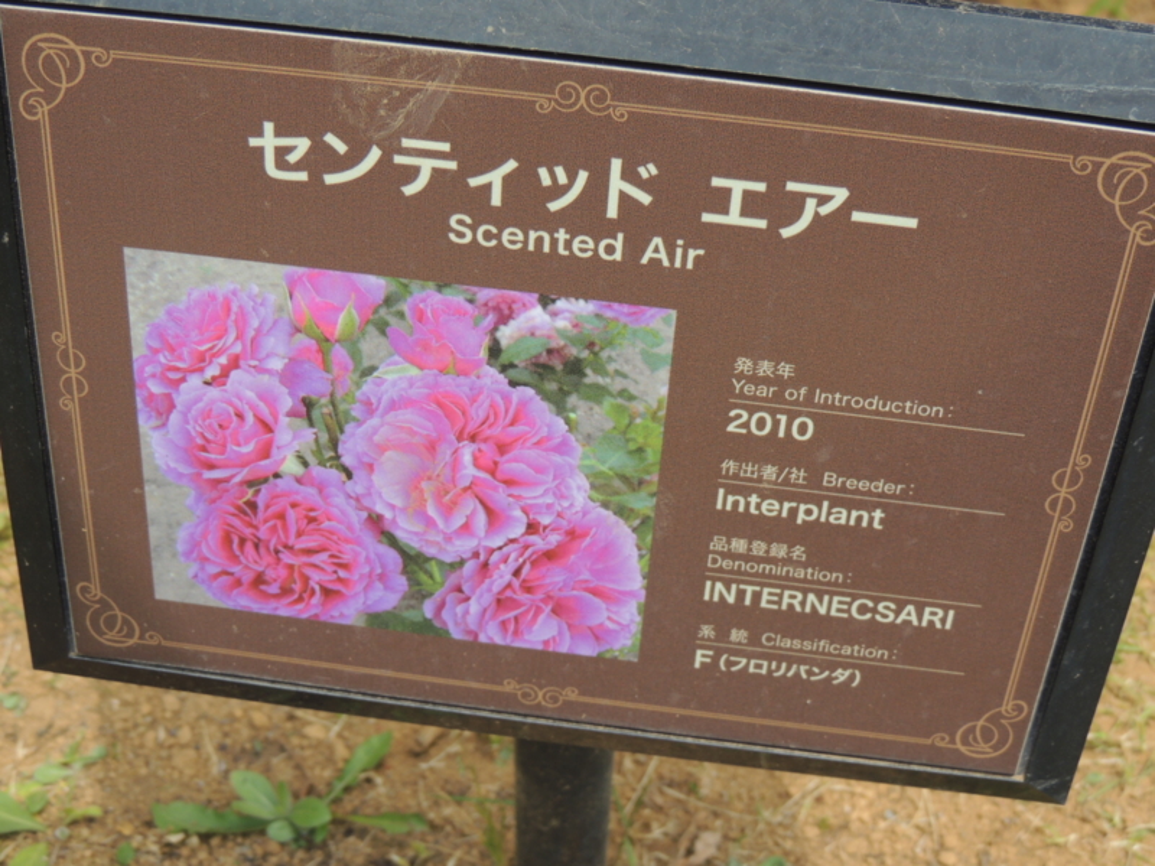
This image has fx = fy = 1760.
Give me the depth of the green weed plant at pixel [286, 808]. [cm]
56.5
Let me know the depth of the spot at [936, 197]. [cm]
38.9
Please report the distance between the lens and the small green leaf on ground at pixel [201, 819]. [cm]
55.9
depth of the spot at [38, 263]
[cm]
42.3
So how far away from us is the spot at [303, 593] in this picture in cm?
44.8
